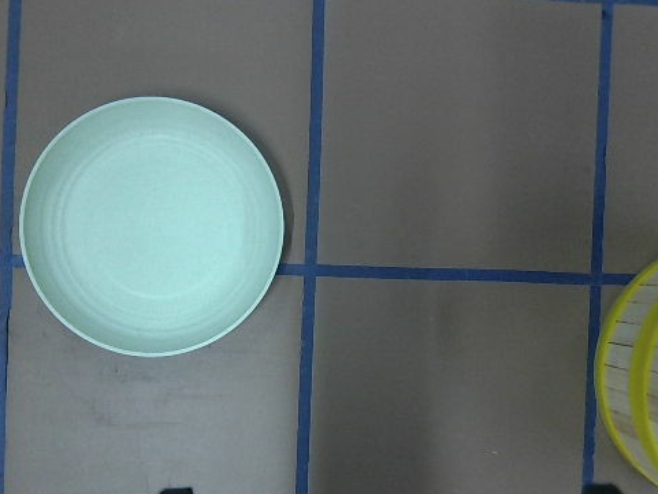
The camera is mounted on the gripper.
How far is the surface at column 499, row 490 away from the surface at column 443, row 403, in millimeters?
Around 88 millimeters, point to point.
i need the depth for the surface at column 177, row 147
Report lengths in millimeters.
Depth: 517 millimeters.
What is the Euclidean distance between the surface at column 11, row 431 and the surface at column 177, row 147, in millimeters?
Approximately 264 millimeters.
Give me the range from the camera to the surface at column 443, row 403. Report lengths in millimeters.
Somewhere near 523 millimeters.
